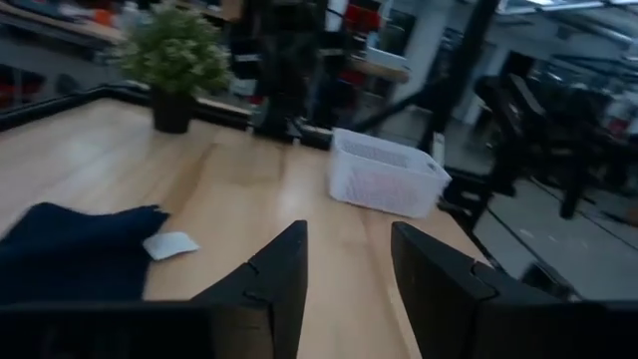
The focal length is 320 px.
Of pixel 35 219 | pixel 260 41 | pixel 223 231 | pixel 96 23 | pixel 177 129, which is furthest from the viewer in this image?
pixel 96 23

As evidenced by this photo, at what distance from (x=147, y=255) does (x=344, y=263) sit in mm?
212

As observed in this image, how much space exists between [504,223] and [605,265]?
838 mm

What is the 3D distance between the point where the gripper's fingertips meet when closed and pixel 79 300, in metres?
0.237

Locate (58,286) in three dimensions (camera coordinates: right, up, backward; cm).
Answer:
(-19.7, -7.8, -23.9)

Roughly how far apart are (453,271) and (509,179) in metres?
0.882

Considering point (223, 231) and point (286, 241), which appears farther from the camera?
point (223, 231)

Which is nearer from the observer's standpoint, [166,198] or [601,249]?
[166,198]

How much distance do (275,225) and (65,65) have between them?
3.649 metres

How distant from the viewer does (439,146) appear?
743 mm

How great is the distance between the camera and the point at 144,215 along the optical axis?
0.306 m

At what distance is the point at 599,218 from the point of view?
3.910 metres

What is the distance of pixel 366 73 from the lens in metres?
2.488

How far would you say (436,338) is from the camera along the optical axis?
76 mm

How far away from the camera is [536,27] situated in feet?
15.253

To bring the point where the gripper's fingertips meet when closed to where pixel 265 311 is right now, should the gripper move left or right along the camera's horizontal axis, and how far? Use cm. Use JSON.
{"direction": "left", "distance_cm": 2.0}

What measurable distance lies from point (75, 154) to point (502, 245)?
287.6 cm

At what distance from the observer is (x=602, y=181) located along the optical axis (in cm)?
64.3

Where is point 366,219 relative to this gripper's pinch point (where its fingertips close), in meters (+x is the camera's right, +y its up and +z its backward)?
(0.061, -0.039, -0.395)

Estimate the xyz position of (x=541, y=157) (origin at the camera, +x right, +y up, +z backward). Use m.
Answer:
(0.521, 0.060, -0.755)

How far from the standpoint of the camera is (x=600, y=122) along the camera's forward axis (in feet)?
2.024

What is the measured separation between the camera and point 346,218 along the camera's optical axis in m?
0.491

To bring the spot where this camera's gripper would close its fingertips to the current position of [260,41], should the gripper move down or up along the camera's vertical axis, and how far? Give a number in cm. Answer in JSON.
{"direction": "up", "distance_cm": 24.0}

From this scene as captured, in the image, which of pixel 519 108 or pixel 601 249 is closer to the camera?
pixel 519 108

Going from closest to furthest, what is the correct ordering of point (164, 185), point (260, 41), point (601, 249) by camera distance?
point (164, 185) → point (260, 41) → point (601, 249)

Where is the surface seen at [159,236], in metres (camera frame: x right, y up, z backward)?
(-0.169, -0.057, -0.335)

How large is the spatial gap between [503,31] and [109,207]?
581.3cm
